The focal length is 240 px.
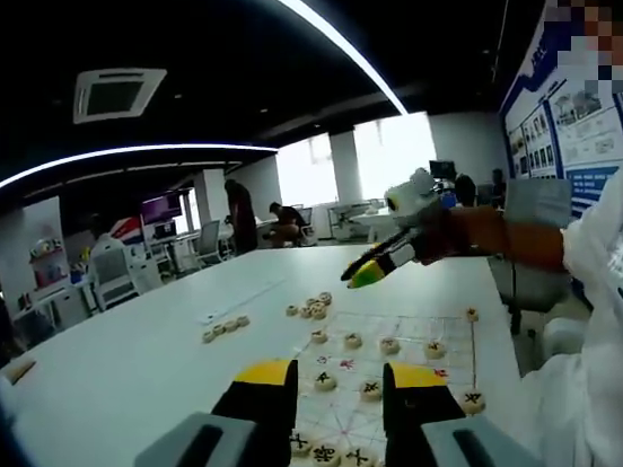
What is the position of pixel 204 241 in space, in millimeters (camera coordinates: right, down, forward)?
(-1265, 78, 2626)

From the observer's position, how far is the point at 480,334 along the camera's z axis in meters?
0.259

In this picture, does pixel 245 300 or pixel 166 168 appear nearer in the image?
pixel 245 300

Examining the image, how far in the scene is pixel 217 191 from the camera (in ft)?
20.659

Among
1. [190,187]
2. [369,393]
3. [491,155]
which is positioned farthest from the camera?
[190,187]

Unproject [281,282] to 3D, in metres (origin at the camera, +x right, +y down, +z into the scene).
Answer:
(-0.090, 0.145, 0.696)

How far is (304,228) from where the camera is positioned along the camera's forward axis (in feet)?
13.415

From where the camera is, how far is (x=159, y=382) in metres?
0.265

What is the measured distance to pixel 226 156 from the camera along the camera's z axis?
5.700 metres

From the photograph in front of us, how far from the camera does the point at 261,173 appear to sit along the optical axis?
6.231 m

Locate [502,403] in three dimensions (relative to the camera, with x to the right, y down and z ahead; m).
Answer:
(0.189, 0.167, 0.132)

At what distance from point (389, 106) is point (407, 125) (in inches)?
21.37

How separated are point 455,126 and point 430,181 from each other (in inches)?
185.21

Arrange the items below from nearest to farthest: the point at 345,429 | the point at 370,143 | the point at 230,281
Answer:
the point at 345,429 → the point at 230,281 → the point at 370,143

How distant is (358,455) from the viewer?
0.433 ft

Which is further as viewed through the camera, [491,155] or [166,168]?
[166,168]

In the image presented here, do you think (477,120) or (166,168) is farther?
(166,168)

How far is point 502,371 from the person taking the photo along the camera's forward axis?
17.4 cm

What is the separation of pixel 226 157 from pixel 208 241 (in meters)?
3.957

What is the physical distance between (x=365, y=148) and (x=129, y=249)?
5.494m

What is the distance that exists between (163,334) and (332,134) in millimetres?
5308

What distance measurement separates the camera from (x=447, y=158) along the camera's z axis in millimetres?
3883

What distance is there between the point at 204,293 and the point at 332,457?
668mm
